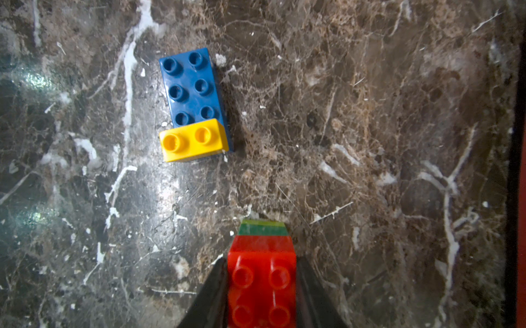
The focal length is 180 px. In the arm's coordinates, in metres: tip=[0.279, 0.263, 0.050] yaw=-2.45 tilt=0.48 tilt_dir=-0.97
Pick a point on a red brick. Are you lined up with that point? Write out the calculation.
Red brick: at (262, 284)
Spot straight below the gripper: (263, 267)
Gap right in the picture ≈ -0.001 m
Gap up in the picture ≈ -0.001 m
Picture right, in the arm's axes = (cos(yaw), sin(yaw)) = (cos(-2.45), sin(-2.45)) = (-0.770, -0.638)
Picture up, in the arm's axes = (-sin(yaw), cos(yaw)) = (0.638, -0.770)
Move = gap right · picture right + gap up · picture up = -0.001 · (-0.770, -0.638) + (-0.001) · (0.638, -0.770) = (0.000, 0.001) m
New position = tip + move = (0.279, 0.263) + (0.000, 0.001) = (0.279, 0.264) m
Length of the move = √(0.000² + 0.001²) = 0.001 m
Lined up (within 0.02 m)? 0.001 < 0.02, so yes
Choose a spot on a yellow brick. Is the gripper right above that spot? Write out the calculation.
Yellow brick: at (193, 140)
Spot straight below the gripper: (263, 267)
Gap right in the picture ≈ -0.036 m
Gap up in the picture ≈ 0.061 m
Picture right, in the arm's axes = (cos(yaw), sin(yaw)) = (cos(-2.45), sin(-2.45)) = (-0.770, -0.638)
Picture up, in the arm's axes = (-sin(yaw), cos(yaw)) = (0.638, -0.770)
Move = gap right · picture right + gap up · picture up = -0.036 · (-0.770, -0.638) + 0.061 · (0.638, -0.770) = (0.067, -0.024) m
New position = tip + move = (0.279, 0.263) + (0.067, -0.024) = (0.346, 0.239) m
Length of the move = √(0.067² + (-0.024)²) = 0.071 m
Lined up (within 0.02 m)? 0.071 ≥ 0.02, so no
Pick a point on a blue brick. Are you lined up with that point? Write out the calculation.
Blue brick: at (190, 85)
Spot straight below the gripper: (263, 267)
Gap right in the picture ≈ -0.046 m
Gap up in the picture ≈ 0.097 m
Picture right, in the arm's axes = (cos(yaw), sin(yaw)) = (cos(-2.45), sin(-2.45)) = (-0.770, -0.638)
Picture up, in the arm's axes = (-sin(yaw), cos(yaw)) = (0.638, -0.770)
Move = gap right · picture right + gap up · picture up = -0.046 · (-0.770, -0.638) + 0.097 · (0.638, -0.770) = (0.097, -0.045) m
New position = tip + move = (0.279, 0.263) + (0.097, -0.045) = (0.376, 0.218) m
Length of the move = √(0.097² + (-0.045)²) = 0.107 m
Lined up (within 0.02 m)? 0.107 ≥ 0.02, so no
